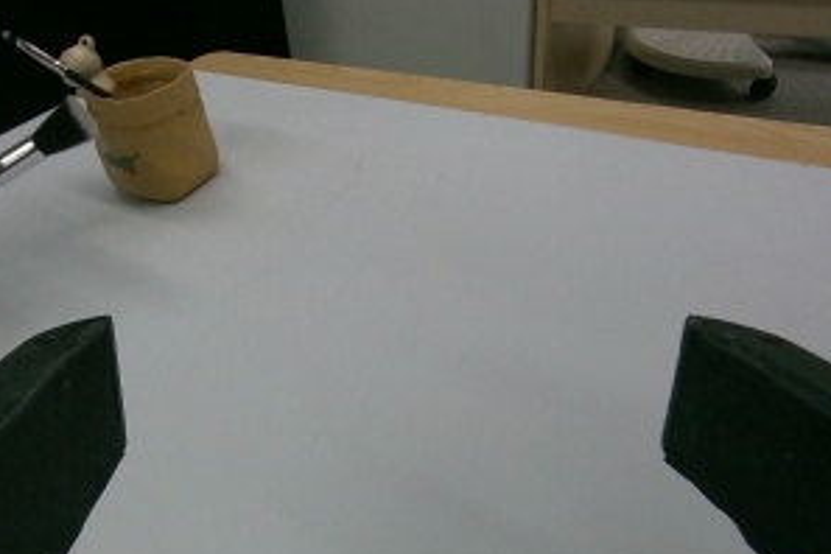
Seen through the back of a slide of this image, which side holds the tan fabric cup, left or right?
1. left 2. right
-> 2.
Turning the image 90 degrees counterclockwise, in which half would the tan fabric cup land, bottom or top?
1. top 2. bottom
-> 2.
